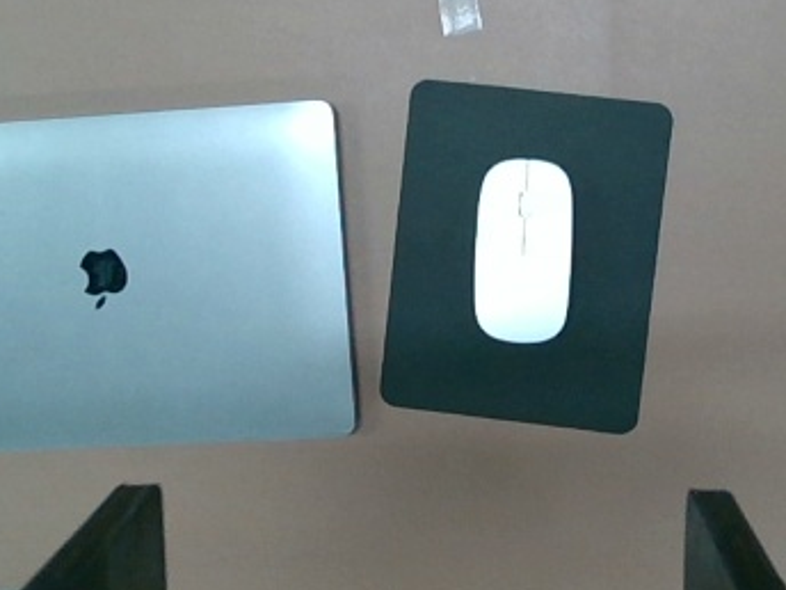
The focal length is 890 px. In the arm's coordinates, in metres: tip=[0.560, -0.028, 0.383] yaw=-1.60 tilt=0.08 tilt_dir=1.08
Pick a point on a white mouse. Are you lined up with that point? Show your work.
White mouse: at (524, 220)
Where the gripper would land: (510, 243)
Offset right in the picture ~ 0.009 m
Offset up in the picture ~ 0.013 m
Picture right, in the arm's axes = (cos(yaw), sin(yaw)) = (cos(-1.60), sin(-1.60)) = (-0.029, -1.000)
Picture up, in the arm's axes = (-sin(yaw), cos(yaw)) = (1.000, -0.029)
Move = offset right * picture right + offset up * picture up = 0.009 * (-0.029, -1.000) + 0.013 * (1.000, -0.029) = (0.013, -0.009) m
Target = tip + move = (0.560, -0.028) + (0.013, -0.009) = (0.573, -0.037) m
Length of the move = sqrt(0.013**2 + (-0.009)**2) = 0.016 m
Lined up (within 0.02 m)? 0.016 < 0.02, so yes
